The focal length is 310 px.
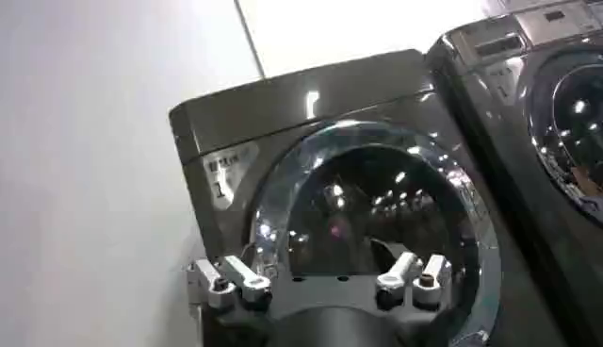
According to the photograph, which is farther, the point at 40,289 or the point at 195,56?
the point at 195,56

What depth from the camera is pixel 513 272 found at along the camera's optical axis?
0.713 m

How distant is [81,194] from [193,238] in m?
0.512

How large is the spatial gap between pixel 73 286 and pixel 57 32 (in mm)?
1231

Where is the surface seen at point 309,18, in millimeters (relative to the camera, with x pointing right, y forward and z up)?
(43, 1902, 976)

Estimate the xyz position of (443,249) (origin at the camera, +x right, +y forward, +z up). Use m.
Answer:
(0.310, 0.682, -0.158)

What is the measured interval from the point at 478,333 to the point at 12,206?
168.3 centimetres

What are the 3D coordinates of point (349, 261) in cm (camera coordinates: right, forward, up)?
(9.9, 66.1, -17.9)

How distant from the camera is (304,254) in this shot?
65.2cm

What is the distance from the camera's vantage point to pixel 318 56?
1837 millimetres

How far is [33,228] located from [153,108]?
0.704 metres

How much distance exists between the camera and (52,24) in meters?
1.544

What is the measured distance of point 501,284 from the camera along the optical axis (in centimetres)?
68.4

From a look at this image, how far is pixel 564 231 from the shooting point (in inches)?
28.55

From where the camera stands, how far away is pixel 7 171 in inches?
51.33

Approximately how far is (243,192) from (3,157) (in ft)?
4.389

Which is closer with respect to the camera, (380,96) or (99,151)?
(380,96)

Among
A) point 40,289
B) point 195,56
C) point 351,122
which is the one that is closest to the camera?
point 351,122

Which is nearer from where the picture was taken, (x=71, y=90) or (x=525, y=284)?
(x=525, y=284)

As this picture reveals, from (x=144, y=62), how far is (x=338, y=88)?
127.8 centimetres

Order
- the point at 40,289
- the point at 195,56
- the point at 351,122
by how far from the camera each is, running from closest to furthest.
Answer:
the point at 351,122
the point at 40,289
the point at 195,56

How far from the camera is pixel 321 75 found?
2.477 ft

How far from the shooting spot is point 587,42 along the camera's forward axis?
35.76 inches
